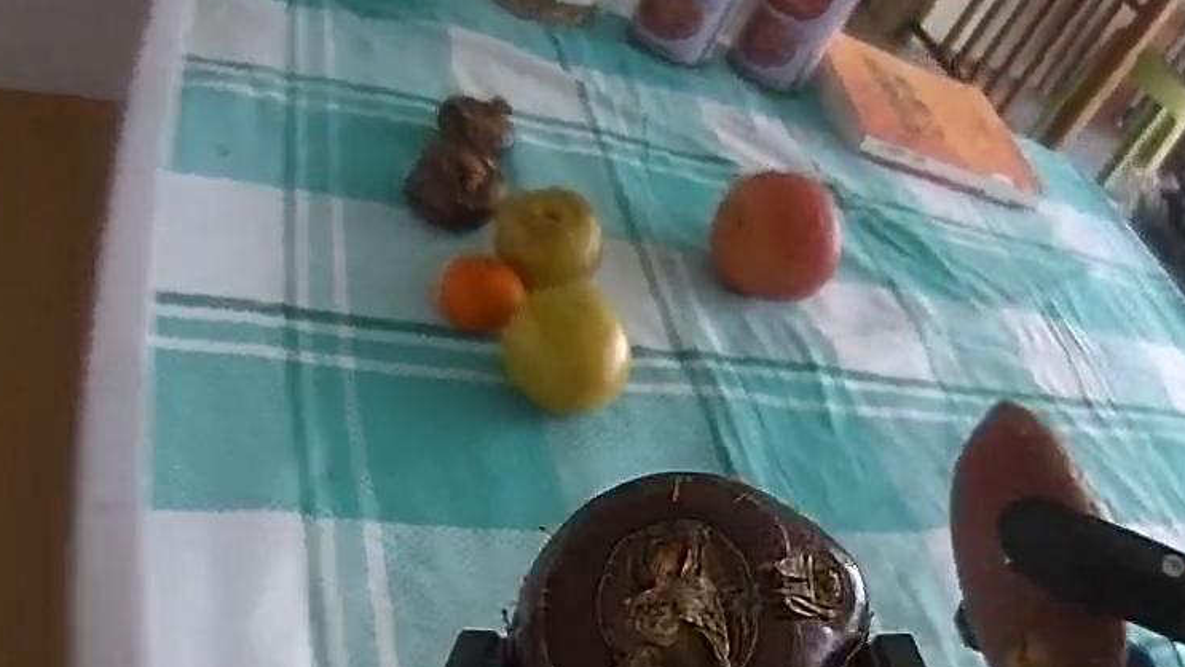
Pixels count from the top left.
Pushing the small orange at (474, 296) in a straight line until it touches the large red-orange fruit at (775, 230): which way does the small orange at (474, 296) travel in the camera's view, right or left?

right

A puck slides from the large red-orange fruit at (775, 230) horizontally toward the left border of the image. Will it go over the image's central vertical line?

yes

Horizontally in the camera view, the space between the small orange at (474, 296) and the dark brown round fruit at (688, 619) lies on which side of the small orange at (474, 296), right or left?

right

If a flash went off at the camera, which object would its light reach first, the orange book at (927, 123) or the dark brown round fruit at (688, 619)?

the dark brown round fruit

